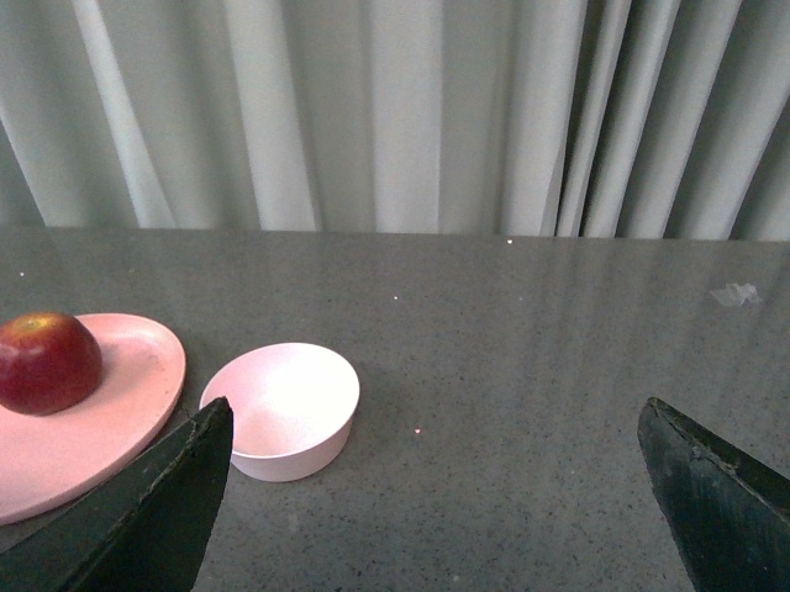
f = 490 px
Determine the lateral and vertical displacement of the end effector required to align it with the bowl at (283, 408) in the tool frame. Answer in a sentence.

It's 4.1 inches left and 8.7 inches down.

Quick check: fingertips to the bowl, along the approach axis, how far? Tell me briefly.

Roughly 9.6 inches ahead of the tips.

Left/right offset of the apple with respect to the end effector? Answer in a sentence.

I'd say 11.5 inches left.

